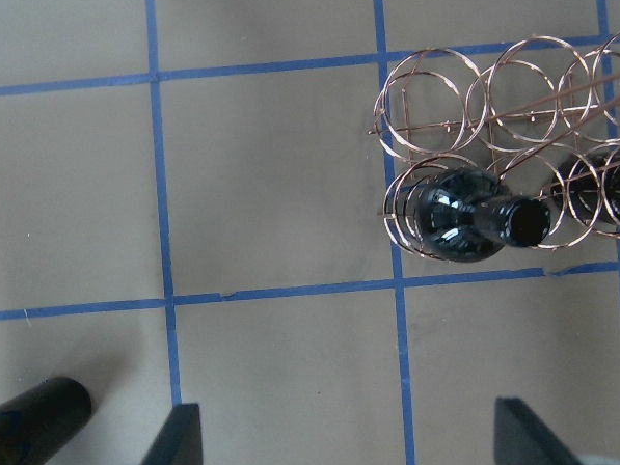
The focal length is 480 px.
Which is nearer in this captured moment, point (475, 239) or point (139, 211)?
point (475, 239)

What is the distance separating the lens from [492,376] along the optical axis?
0.51 meters

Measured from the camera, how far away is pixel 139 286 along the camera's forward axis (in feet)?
1.68

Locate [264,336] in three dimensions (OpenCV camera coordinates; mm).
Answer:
(-48, 111, 509)

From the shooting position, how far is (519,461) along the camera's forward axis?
0.418ft

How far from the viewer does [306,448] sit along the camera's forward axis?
51.0 centimetres

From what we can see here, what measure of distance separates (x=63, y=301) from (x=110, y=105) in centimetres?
21.5

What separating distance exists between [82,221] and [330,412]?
33.3 centimetres

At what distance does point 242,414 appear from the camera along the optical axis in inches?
20.12

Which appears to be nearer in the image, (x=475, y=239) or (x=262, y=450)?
(x=475, y=239)

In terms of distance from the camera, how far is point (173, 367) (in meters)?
0.51

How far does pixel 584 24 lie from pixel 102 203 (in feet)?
1.78

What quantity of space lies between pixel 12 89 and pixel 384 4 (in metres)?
0.41

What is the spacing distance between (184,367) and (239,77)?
314mm

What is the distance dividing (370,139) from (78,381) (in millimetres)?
404

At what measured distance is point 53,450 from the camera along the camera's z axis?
43.4cm

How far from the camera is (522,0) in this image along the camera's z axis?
50.1 cm

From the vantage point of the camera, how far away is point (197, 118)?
19.97 inches

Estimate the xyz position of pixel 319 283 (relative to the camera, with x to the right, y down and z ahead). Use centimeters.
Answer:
(1.0, 5.4, 50.8)

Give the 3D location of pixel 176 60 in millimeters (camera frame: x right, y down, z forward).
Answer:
(-142, -182, 507)

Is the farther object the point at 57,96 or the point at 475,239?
the point at 57,96
